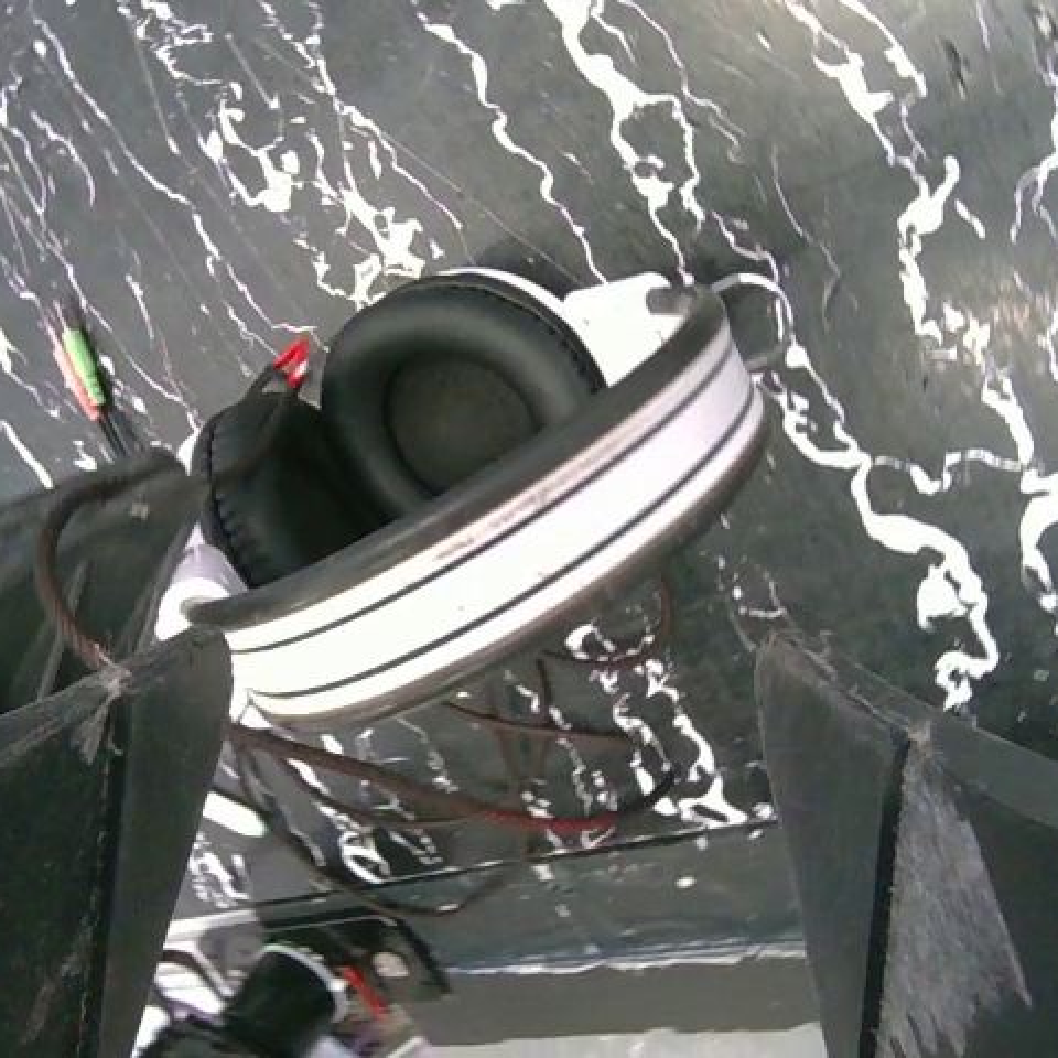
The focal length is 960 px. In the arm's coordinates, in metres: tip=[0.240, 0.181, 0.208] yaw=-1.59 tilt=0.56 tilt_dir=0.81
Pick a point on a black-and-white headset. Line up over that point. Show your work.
Black-and-white headset: at (580, 424)
Spot straight below the gripper: (585, 536)
Offset right in the picture ≈ -0.005 m
Offset up in the picture ≈ 0.018 m
Picture right, in the arm's axes = (cos(yaw), sin(yaw)) = (cos(-1.59), sin(-1.59)) = (-0.019, -1.000)
Picture up, in the arm's axes = (-sin(yaw), cos(yaw)) = (1.000, -0.019)
Move = offset right × picture right + offset up × picture up = -0.005 × (-0.019, -1.000) + 0.018 × (1.000, -0.019) = (0.018, 0.005) m
Target = tip + move = (0.240, 0.181) + (0.018, 0.005) = (0.258, 0.186) m
Length of the move = √(0.018² + 0.005²) = 0.019 m
Lined up before moving (within 0.02 m)? 0.019 < 0.02, so yes
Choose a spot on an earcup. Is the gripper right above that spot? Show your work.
Earcup: at (463, 369)
Spot straight below the gripper: (585, 536)
Offset right in the picture ≈ -0.086 m
Offset up in the picture ≈ -0.014 m (measured in the arm's xy plane; from this camera angle, the point appears above the landing spot)
Picture right, in the arm's axes = (cos(yaw), sin(yaw)) = (cos(-1.59), sin(-1.59)) = (-0.019, -1.000)
Picture up, in the arm's axes = (-sin(yaw), cos(yaw)) = (1.000, -0.019)
Move = offset right × picture right + offset up × picture up = -0.086 × (-0.019, -1.000) + (-0.014) × (1.000, -0.019) = (-0.012, 0.086) m
Target = tip + move = (0.240, 0.181) + (-0.012, 0.086) = (0.228, 0.267) m
Length of the move = √((-0.012)² + 0.086²) = 0.087 m
Lined up (within 0.02 m)? 0.087 ≥ 0.02, so no
